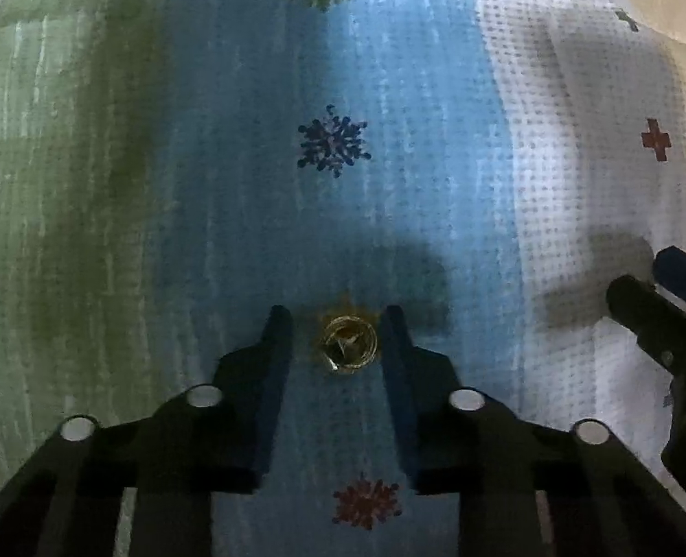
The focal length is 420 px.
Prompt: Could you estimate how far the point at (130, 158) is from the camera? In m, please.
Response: around 0.113 m

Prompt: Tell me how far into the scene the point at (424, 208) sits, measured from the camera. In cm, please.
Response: around 12.6 cm

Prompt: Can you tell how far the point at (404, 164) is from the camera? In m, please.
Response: around 0.125 m

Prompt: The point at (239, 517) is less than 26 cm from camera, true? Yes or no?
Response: yes

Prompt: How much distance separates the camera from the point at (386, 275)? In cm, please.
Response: around 12.5 cm

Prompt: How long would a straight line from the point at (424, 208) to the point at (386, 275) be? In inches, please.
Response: around 0.9 in

